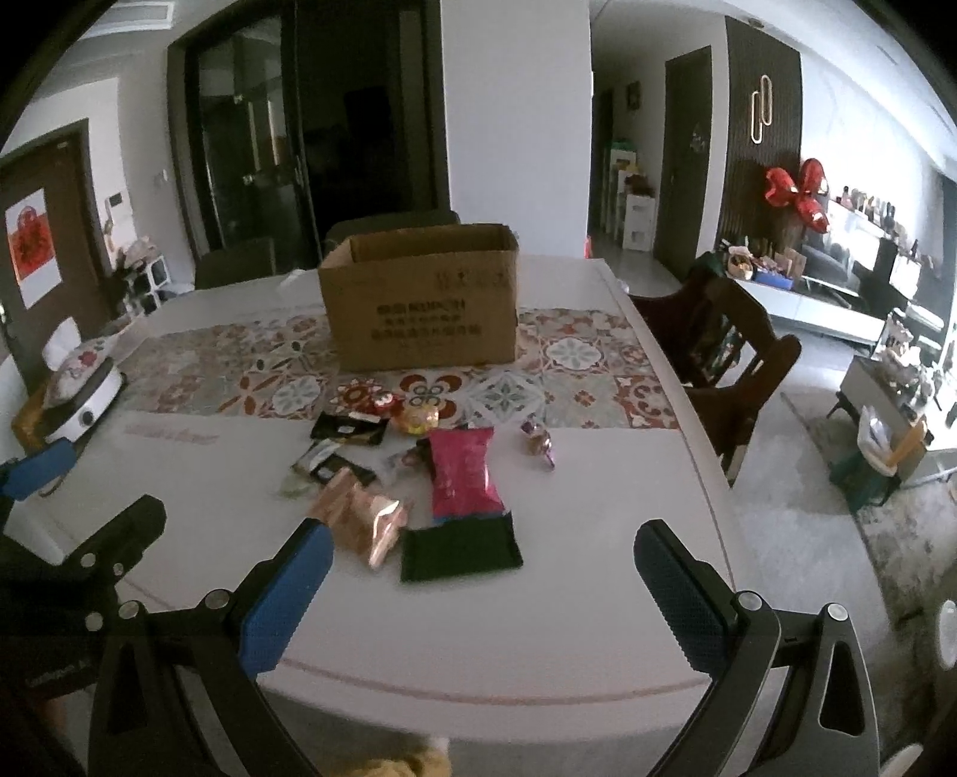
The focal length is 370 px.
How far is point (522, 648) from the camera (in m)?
0.213
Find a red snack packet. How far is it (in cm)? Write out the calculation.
Location: (463, 489)
Edges: (460, 429), (469, 515)
Size in the image = √((469 - 460)² + (515 - 429)²) = 86 px
Real size ≈ 7.4 cm
Depth = focal length × real size / size in the image = 370 × 7.4 / 86 = 31.8 cm
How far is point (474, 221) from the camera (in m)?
1.437
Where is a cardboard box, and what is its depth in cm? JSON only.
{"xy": [430, 295], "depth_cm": 39.4}
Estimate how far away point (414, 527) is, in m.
0.291
